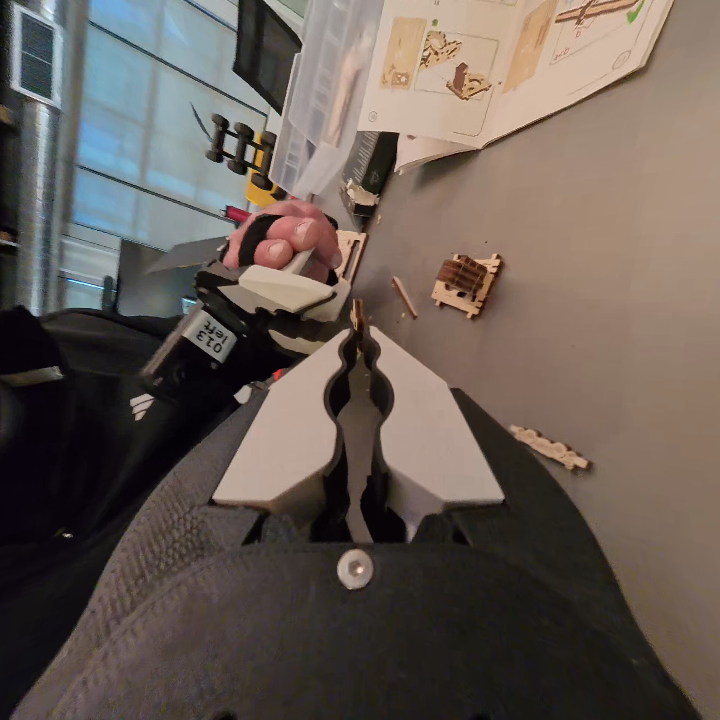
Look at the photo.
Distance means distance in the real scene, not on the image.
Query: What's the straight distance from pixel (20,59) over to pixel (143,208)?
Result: 149 centimetres
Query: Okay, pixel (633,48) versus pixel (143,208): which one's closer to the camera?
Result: pixel (633,48)
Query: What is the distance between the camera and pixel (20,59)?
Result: 283 centimetres
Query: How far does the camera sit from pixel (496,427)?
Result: 8 centimetres
